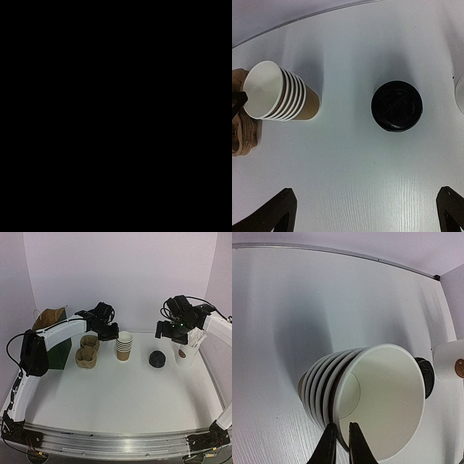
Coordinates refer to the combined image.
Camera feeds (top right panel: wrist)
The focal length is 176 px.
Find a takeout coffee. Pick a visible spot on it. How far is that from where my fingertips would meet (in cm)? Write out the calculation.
Where the fingertips would meet: at (366, 199), depth ≈ 9.3 cm
Takeout coffee: at (396, 106), depth ≈ 29.3 cm
Forward = object depth − fingertip depth = 29.3 − 9.3 = 20.0 cm
Right of the fingertips ≈ 4.9 cm
Down from the fingertips ≈ -5.9 cm
Total distance = √(forward² + right² + down²) = √(20.0² + 4.9² + (-5.9)²) = 21.4 cm
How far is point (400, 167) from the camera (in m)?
0.32
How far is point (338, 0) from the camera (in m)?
0.42
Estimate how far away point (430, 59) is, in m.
0.34
